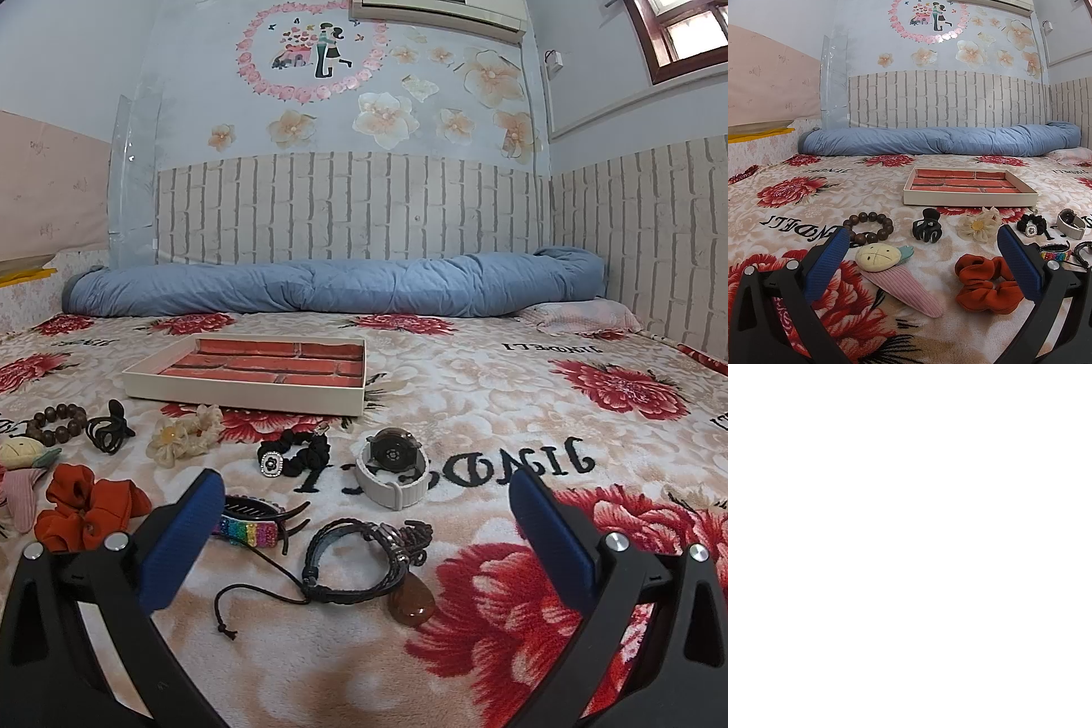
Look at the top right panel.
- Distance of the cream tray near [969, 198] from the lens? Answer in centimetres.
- 37.9 centimetres
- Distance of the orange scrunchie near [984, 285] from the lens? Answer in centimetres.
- 14.8 centimetres
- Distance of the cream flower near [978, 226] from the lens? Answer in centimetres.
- 27.8 centimetres
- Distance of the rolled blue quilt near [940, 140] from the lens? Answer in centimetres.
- 99.1 centimetres
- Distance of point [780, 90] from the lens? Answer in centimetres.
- 80.3 centimetres
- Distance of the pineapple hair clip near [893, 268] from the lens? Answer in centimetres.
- 19.5 centimetres
